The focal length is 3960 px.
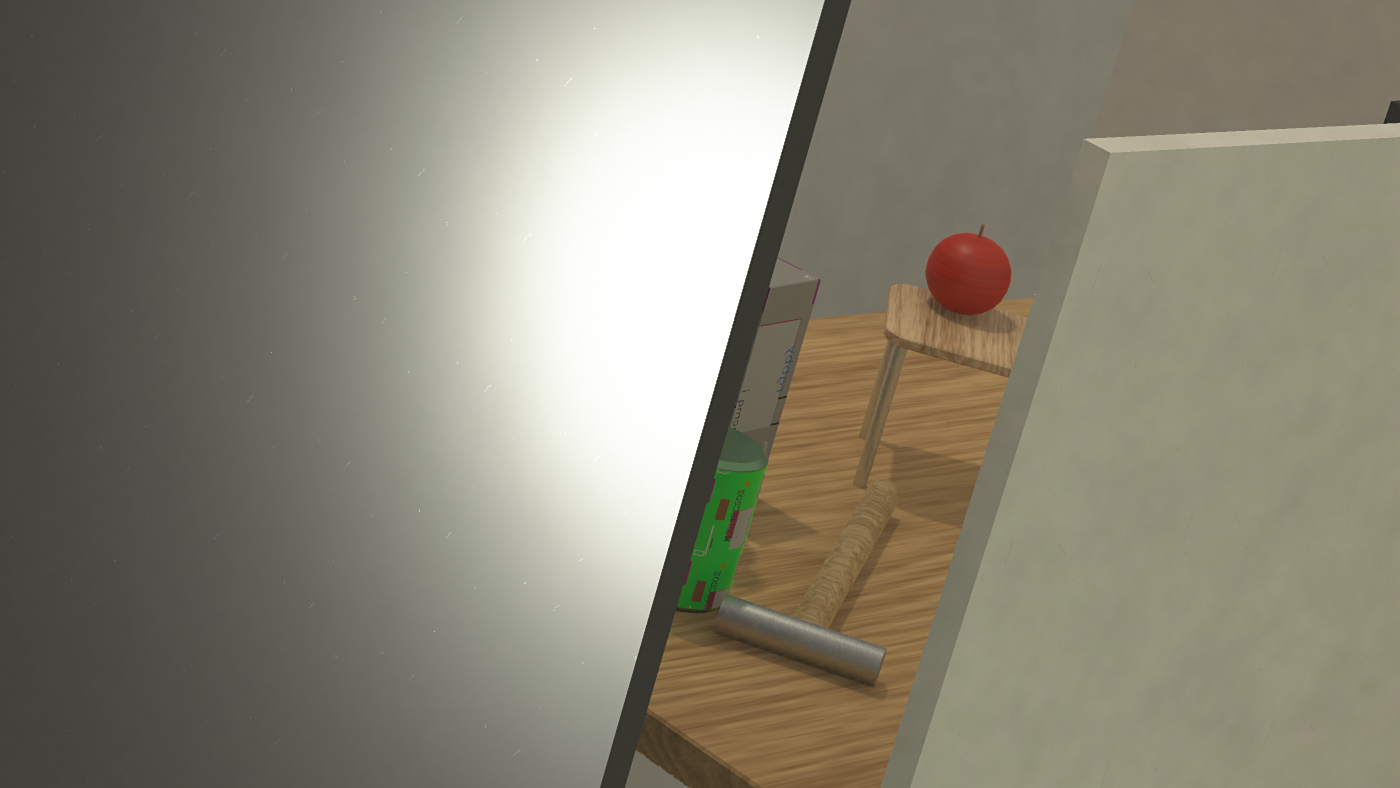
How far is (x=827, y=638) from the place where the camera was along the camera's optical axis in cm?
256.1

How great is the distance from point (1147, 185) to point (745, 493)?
476mm

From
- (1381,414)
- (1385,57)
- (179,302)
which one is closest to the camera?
(179,302)

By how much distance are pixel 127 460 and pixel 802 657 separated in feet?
1.59

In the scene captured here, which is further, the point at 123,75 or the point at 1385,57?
the point at 1385,57

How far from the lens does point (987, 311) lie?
2954 millimetres

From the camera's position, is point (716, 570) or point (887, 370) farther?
point (887, 370)

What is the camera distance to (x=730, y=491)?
101.13 inches

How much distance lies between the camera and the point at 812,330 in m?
3.19

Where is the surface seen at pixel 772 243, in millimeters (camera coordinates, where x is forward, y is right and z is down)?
(1983, 36, -75)

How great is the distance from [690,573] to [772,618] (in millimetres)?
63

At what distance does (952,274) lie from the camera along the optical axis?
2901mm

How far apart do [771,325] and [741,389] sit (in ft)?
0.16

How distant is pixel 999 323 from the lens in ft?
9.63

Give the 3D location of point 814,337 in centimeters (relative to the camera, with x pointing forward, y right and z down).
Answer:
(318.0, 9.2, -4.5)

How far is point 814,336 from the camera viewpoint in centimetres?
318.2

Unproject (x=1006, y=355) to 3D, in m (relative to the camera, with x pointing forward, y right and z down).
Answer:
(2.871, 0.222, -0.028)

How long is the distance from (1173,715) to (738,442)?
345 mm

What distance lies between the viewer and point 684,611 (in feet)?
8.53

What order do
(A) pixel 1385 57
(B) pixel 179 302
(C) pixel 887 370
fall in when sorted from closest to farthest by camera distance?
(B) pixel 179 302, (C) pixel 887 370, (A) pixel 1385 57

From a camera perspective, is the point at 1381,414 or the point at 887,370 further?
the point at 887,370

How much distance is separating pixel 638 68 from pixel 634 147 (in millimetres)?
40

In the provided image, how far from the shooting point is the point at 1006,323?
2940 millimetres
